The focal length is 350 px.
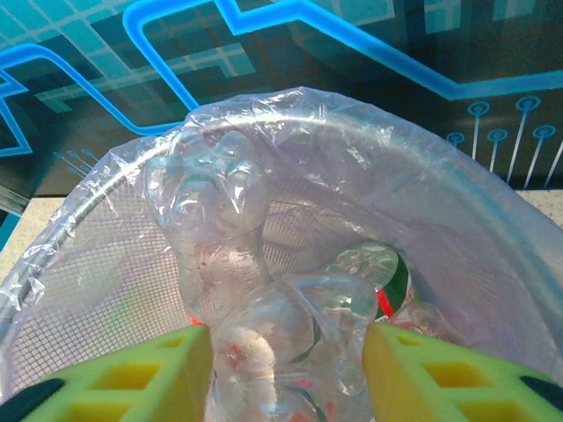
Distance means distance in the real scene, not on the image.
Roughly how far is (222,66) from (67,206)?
0.20 metres

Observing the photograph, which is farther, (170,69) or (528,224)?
(170,69)

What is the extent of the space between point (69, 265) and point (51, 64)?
0.962ft

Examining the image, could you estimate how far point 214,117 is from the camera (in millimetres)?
181

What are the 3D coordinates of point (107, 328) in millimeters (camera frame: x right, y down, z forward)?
(-116, 75, 226)

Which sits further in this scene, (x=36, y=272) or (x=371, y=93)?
(x=371, y=93)

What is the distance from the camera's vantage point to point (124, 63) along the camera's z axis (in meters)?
0.35

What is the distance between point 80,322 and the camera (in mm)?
208

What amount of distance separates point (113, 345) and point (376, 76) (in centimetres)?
29.5

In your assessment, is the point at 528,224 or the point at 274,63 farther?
the point at 274,63

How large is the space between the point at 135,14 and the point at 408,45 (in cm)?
23.0

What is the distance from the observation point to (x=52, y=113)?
46.1 centimetres

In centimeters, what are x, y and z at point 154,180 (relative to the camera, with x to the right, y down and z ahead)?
(-7.4, -2.0, 19.8)

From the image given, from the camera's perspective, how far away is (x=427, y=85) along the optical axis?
0.971 ft

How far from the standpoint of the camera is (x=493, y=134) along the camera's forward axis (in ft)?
1.08

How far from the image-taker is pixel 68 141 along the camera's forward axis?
0.52m

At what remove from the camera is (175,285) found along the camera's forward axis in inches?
10.24
